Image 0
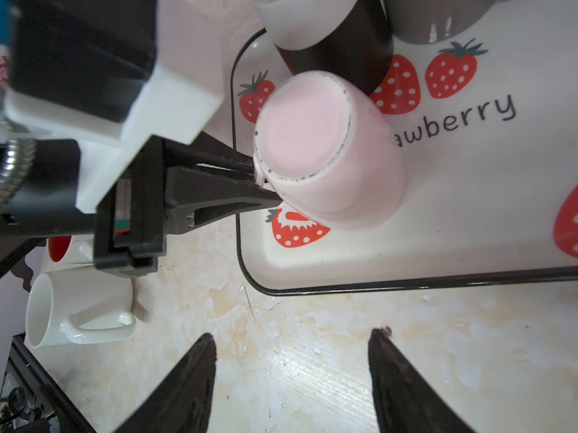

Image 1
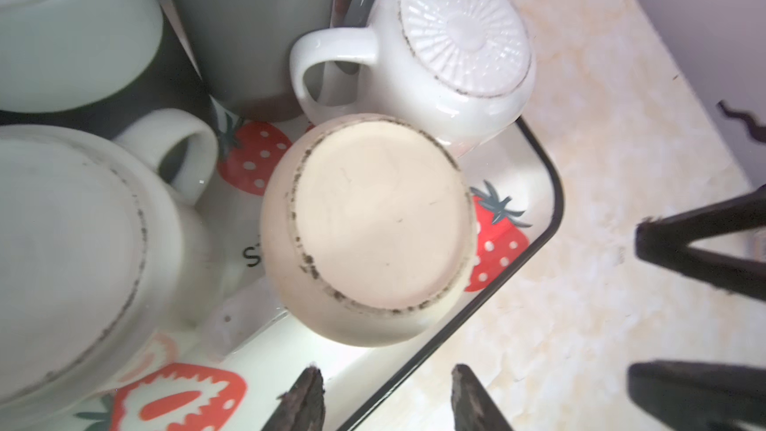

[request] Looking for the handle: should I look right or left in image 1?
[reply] left
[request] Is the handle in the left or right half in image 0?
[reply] left
